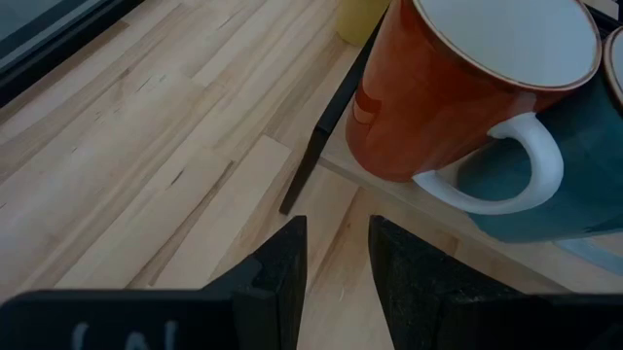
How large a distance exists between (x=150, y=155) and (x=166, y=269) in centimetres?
12.7

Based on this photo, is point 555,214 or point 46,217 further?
point 46,217

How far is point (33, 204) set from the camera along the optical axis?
0.999ft

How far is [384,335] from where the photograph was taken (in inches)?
12.63

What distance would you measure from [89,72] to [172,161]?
155 mm

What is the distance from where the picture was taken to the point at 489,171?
17.3 centimetres

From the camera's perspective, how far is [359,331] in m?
0.32

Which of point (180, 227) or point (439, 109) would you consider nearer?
point (439, 109)

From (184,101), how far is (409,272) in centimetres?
37.2

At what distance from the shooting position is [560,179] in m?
0.13

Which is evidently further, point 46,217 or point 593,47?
point 46,217

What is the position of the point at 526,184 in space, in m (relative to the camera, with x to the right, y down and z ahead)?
(0.100, 0.003, 0.147)

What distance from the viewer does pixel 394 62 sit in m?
0.14

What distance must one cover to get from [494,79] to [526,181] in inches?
2.28

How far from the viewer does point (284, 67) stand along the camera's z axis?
1.397 feet

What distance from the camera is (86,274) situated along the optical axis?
29.1 centimetres

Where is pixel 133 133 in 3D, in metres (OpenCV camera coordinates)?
(-0.202, -0.050, 0.351)

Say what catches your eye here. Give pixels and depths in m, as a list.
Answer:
- orange mug [458, 88]: 0.126 m
- dark mug [574, 185]: 0.141 m
